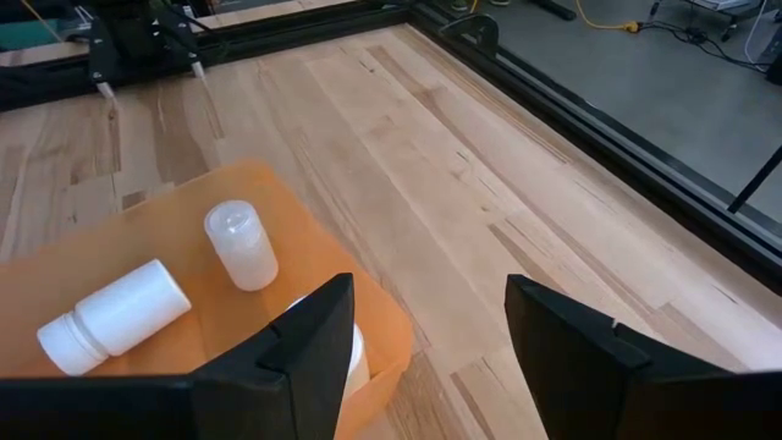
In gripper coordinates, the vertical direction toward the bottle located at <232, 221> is down.
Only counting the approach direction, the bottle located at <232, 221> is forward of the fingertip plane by 132 mm.
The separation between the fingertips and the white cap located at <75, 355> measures 229 mm.
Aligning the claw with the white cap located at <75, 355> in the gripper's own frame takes 192 mm left and 92 mm down.
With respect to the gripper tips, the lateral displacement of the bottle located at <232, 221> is 113 mm left.
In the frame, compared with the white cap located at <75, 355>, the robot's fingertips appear higher.
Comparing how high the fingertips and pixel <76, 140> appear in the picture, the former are lower.
